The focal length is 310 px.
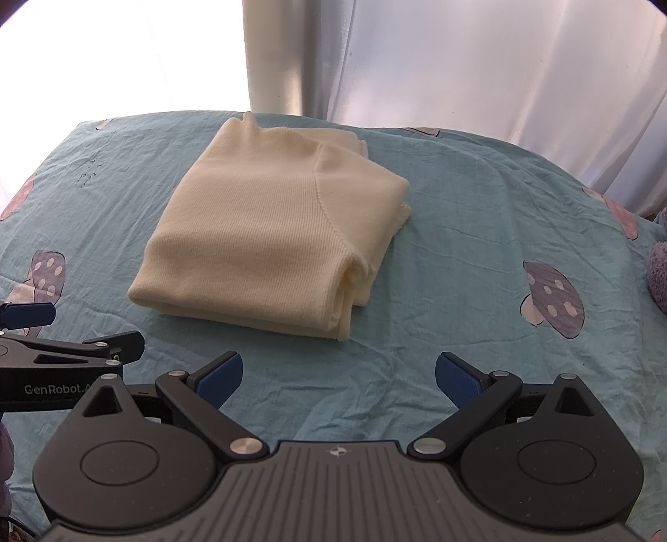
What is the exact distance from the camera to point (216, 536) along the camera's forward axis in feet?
0.100

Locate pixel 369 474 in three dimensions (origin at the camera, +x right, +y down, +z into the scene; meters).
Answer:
(0.005, 0.033, 0.046)

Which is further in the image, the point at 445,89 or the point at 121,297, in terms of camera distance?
the point at 445,89

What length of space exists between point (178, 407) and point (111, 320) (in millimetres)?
256

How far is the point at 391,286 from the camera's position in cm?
27.7

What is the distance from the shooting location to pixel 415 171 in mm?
369

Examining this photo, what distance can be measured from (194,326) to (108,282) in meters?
0.130

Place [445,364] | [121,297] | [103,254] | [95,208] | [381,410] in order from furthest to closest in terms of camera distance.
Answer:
[95,208]
[103,254]
[121,297]
[381,410]
[445,364]

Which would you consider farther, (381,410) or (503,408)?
(381,410)

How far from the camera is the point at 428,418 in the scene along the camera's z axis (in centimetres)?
21.5

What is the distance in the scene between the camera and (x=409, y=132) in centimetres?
46.3

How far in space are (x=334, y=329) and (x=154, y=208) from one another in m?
0.274

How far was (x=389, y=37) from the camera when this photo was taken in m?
0.367

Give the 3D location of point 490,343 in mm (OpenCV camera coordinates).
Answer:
(134, 54, 249)

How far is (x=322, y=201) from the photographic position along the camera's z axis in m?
0.261

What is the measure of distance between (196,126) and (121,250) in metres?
0.248

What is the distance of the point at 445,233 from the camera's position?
31.5cm

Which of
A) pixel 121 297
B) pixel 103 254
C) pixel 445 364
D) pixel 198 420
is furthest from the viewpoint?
pixel 103 254

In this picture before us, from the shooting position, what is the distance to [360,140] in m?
0.399

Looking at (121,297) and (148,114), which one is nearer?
(121,297)

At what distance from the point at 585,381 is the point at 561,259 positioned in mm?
153

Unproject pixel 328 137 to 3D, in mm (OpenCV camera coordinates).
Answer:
(-15, -180, 355)

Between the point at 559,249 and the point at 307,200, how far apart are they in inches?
12.09
